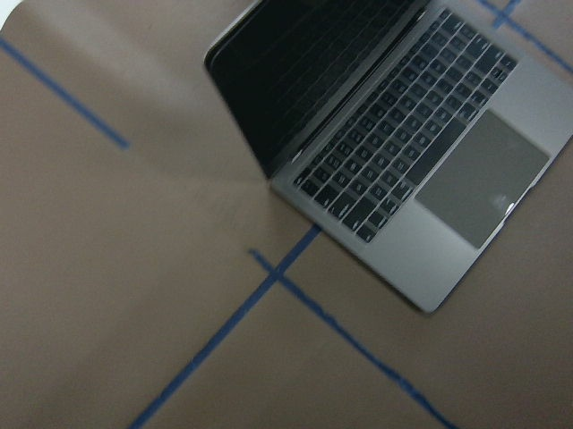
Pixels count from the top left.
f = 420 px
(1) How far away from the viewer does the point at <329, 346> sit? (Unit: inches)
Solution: 16.3
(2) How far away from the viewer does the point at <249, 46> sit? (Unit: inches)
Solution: 10.6
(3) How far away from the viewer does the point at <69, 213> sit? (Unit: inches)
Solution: 16.6
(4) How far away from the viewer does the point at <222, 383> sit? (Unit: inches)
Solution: 16.0
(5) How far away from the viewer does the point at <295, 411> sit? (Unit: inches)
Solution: 16.0
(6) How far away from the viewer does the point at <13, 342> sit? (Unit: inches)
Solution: 15.9
